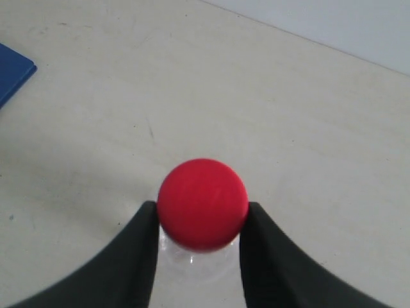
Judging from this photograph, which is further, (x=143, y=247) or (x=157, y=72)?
(x=157, y=72)

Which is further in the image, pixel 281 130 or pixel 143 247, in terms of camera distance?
pixel 281 130

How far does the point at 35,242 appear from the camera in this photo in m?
0.309

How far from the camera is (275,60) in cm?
42.7

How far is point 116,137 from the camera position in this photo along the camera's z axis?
360 millimetres

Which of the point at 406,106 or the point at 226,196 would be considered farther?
the point at 406,106

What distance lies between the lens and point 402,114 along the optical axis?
412 millimetres

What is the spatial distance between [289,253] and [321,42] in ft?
1.362

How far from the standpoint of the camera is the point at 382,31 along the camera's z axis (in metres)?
0.385

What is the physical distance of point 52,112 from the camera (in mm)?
365

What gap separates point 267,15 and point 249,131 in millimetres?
170

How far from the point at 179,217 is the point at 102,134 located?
0.913 ft

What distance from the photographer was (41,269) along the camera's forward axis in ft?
0.985

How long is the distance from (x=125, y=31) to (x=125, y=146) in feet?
0.542

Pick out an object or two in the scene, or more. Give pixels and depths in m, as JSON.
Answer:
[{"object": "red cap", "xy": [203, 202], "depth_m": 0.108}]

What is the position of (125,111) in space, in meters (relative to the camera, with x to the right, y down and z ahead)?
(-0.093, -0.035, 0.375)

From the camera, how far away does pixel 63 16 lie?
422 mm

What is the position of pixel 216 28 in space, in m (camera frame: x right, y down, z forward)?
(0.017, -0.155, 0.439)
